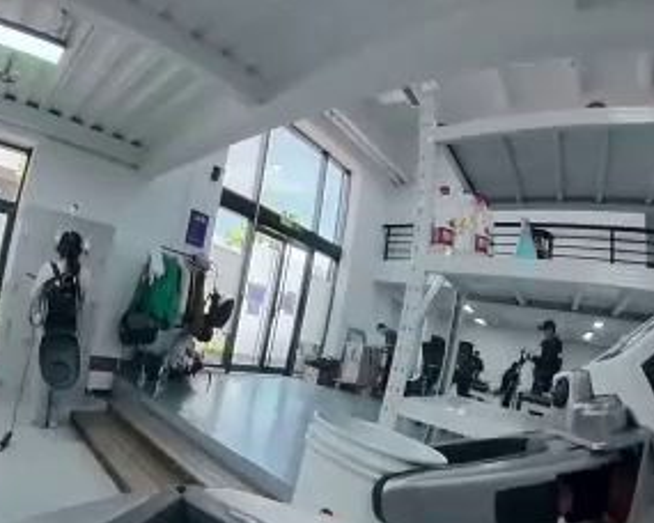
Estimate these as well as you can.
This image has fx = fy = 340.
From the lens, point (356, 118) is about 645.9 cm away.
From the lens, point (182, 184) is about 408.3 cm away.
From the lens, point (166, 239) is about 385.2 cm away.
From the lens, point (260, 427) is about 268.7 cm away.
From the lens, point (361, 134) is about 669.1 cm away.
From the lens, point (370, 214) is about 836.7 cm away.
